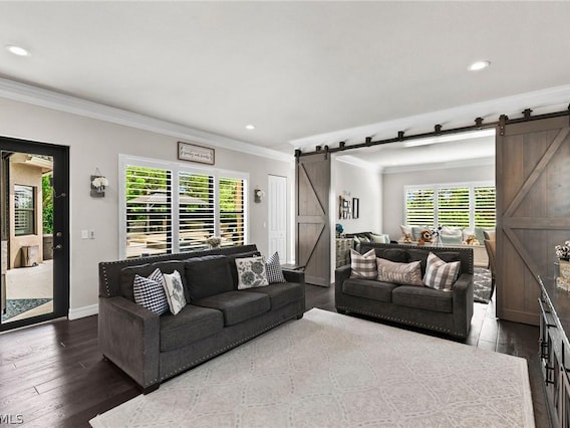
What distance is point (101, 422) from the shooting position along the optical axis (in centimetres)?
192

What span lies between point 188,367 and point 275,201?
4838 millimetres

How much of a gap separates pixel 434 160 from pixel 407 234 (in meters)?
2.18

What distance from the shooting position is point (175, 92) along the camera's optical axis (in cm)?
360

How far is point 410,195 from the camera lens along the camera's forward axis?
9292 mm

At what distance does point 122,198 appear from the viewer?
14.0ft

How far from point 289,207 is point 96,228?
4433 mm

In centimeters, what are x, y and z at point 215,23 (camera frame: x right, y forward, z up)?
(-54, 229, 147)

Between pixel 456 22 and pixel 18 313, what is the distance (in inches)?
209

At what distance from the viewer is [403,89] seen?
3610mm

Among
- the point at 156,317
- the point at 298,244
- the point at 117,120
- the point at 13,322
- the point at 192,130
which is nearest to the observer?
the point at 156,317

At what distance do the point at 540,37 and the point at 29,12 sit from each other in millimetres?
3988

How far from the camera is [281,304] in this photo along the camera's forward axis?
11.4 feet

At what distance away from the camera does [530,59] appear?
2.93 meters

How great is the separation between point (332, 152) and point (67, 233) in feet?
14.6

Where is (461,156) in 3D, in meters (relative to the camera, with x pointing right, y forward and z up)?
(4.45, 7.79, 1.46)

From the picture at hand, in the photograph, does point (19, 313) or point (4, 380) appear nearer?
point (4, 380)

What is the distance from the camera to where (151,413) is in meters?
2.03

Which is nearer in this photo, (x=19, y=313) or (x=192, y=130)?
(x=19, y=313)

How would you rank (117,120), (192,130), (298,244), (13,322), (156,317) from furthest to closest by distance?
(298,244), (192,130), (117,120), (13,322), (156,317)

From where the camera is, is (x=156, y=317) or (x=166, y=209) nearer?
(x=156, y=317)

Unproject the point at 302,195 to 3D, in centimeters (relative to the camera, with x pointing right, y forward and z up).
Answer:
(35, 614, 38)

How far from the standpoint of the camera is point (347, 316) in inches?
156
